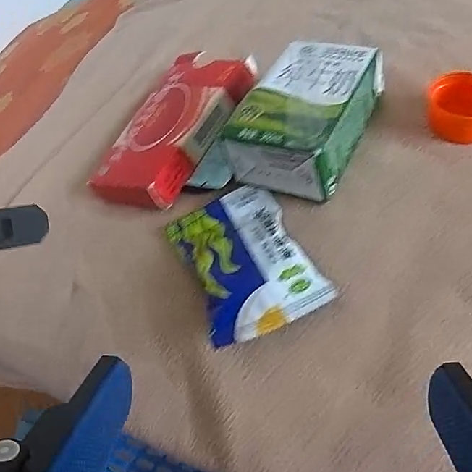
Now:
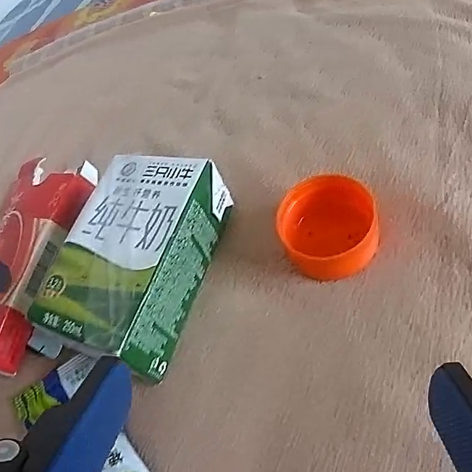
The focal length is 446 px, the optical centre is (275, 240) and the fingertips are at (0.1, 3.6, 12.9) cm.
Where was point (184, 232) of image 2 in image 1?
[362, 88]
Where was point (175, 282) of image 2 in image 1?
[352, 123]
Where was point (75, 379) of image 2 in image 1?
[242, 204]
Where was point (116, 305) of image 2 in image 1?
[313, 123]
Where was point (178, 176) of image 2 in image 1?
[354, 55]
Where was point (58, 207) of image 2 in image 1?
[228, 81]
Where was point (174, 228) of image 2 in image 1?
[356, 84]
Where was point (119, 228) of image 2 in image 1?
[307, 81]
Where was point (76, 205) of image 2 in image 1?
[244, 81]
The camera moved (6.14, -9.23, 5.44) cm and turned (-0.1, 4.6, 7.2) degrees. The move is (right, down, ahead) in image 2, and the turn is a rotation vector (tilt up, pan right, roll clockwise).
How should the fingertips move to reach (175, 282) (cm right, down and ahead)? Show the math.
Same point in image 1: (352, 123)
Lens distortion: small
With the camera's turn undone = (352, 123) rotated by (0.1, -4.6, -7.2) degrees = (301, 117)
Disparity in y = 117 - 282 = -165 px
Pixels from centre = 117 - 240 = -123 px
Depth = (focal length * move down - pixels from centre * move ahead) / disparity = (446 * (-9.23) - (-123) * 5.44) / (-165) = (-4116.58 - (-669.12)) / (-165) = -3447.46 / (-165) = 20.9 cm
Right of the camera = (x - centre x) * depth / focal length = (175 - 275) * 20.9 / 446 = -4.7 cm
Down from the camera = (y - centre y) * depth / focal length = (282 - 240) * 20.9 / 446 = 2.0 cm
From the fingertips = (right, down, depth) - fingertips = (-4.7, 2.0, 20.9) - (0.1, 3.6, 12.9) = (-4.8, -1.6, 8.0) cm
Between the fingers? no
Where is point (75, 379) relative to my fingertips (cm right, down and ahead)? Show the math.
Same point in image 1: (242, 204)
Lens distortion: too large to triangulate
Depth by eye ≈ 21.2 cm
Right of the camera ≈ -10.7 cm
Down from the camera ≈ 7.4 cm
From the fingertips = (right, down, depth) - fingertips = (-10.7, 7.4, 21.2) - (0.1, 3.6, 12.9) = (-10.8, 3.8, 8.3) cm
Between the fingers? no
